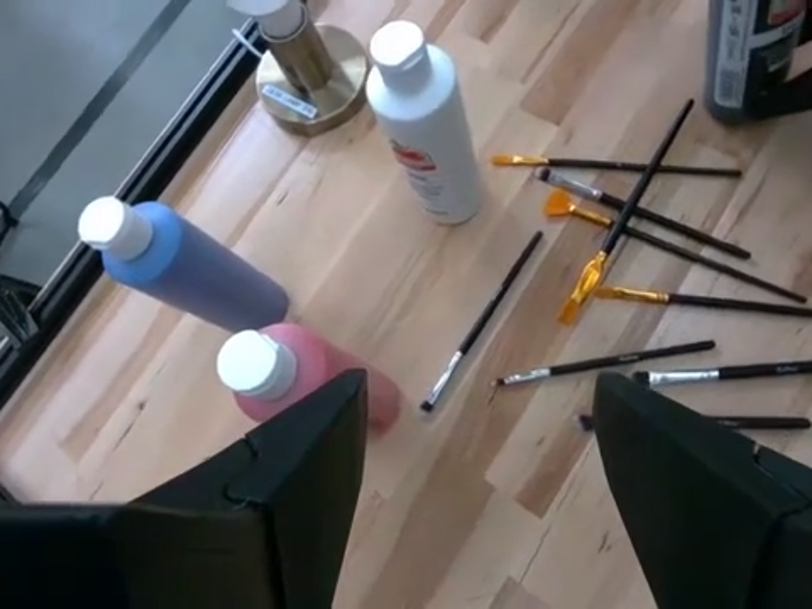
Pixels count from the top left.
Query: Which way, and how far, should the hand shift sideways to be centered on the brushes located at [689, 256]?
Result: 16.2 centimeters to the right, approximately.
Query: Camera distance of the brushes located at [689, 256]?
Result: The depth is 36.3 centimeters.
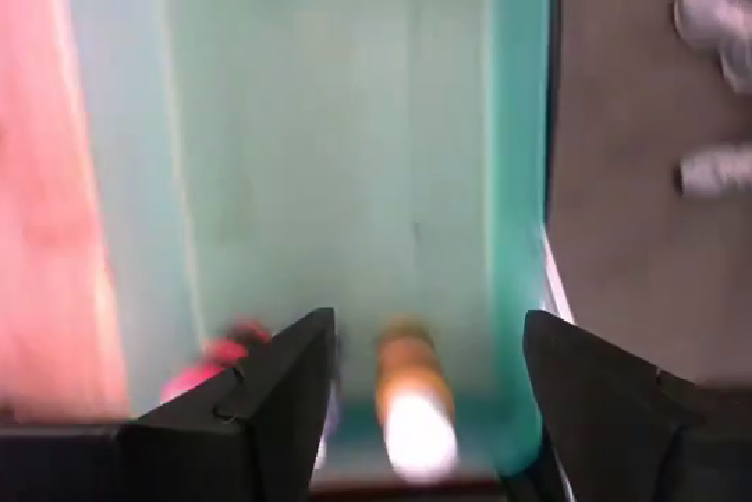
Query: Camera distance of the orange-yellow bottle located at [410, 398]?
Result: The depth is 18.9 centimeters.
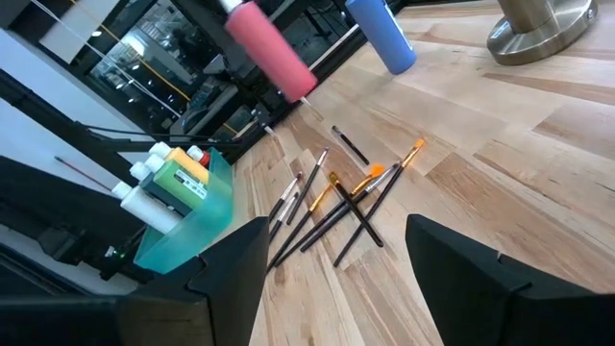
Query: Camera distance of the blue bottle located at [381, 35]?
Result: The depth is 46.8 centimeters.
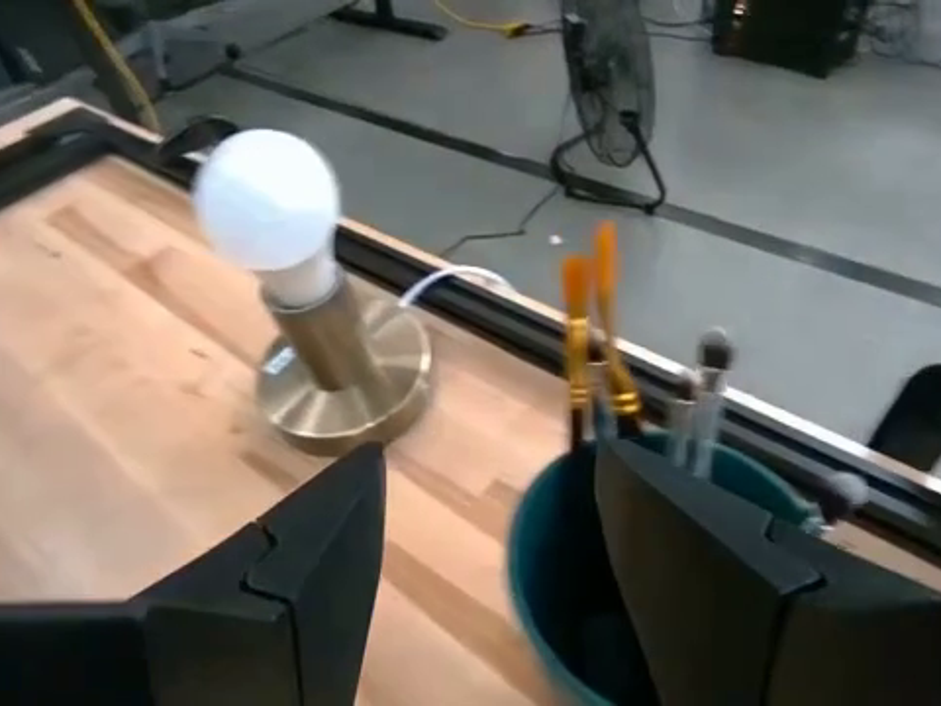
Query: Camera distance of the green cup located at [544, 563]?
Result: The depth is 18.5 centimeters.
